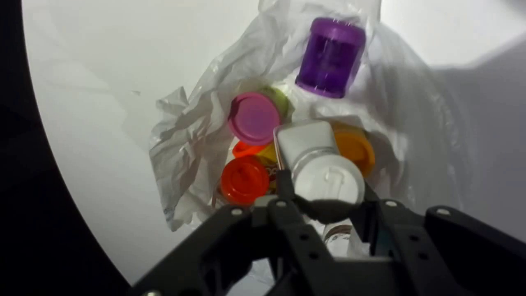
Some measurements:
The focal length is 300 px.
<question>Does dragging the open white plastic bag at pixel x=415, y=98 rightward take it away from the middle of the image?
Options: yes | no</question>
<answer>yes</answer>
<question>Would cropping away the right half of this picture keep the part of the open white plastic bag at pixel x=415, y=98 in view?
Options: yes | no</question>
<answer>no</answer>
